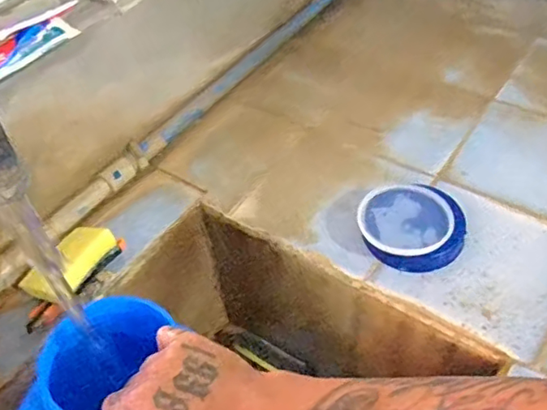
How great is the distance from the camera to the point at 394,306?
24.82 inches

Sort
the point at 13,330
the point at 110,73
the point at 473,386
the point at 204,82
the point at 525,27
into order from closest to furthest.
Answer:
the point at 473,386 → the point at 13,330 → the point at 110,73 → the point at 204,82 → the point at 525,27

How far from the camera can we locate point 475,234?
670mm

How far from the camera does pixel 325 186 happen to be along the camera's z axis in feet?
2.472

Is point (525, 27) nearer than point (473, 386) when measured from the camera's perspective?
No

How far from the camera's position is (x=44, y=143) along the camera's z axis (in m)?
0.667

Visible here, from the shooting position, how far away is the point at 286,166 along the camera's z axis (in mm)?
785

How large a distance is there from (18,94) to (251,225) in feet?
1.022

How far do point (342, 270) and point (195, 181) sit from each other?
0.243 metres

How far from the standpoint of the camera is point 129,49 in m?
0.711

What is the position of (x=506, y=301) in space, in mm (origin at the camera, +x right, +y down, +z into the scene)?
(257, 106, 614)

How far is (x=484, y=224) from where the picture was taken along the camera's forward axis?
2.223ft

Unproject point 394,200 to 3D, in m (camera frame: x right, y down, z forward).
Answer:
(0.151, -0.006, 0.693)

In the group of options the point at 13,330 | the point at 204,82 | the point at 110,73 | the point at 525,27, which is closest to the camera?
the point at 13,330

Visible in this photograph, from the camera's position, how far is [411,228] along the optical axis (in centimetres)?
65.3

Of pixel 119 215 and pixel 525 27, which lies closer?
pixel 119 215

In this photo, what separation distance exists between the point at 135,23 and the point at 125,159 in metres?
0.180

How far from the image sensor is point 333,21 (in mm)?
1030

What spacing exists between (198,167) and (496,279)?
1.364ft

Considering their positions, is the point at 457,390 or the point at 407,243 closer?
the point at 457,390

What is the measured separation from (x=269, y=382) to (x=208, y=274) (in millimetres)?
480

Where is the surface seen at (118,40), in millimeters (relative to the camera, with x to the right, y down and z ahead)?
(-192, -205, 694)

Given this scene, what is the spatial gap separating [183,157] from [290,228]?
22.5cm
